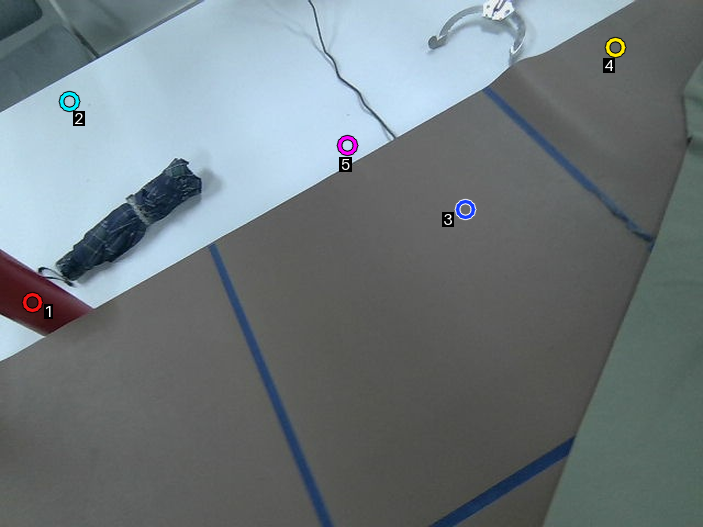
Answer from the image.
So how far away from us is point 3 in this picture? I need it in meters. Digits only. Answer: 0.584
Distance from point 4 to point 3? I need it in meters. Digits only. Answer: 0.303
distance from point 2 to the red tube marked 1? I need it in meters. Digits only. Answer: 0.579
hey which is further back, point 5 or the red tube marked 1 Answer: point 5
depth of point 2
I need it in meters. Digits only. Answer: 1.034
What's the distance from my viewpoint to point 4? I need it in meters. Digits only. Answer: 0.648
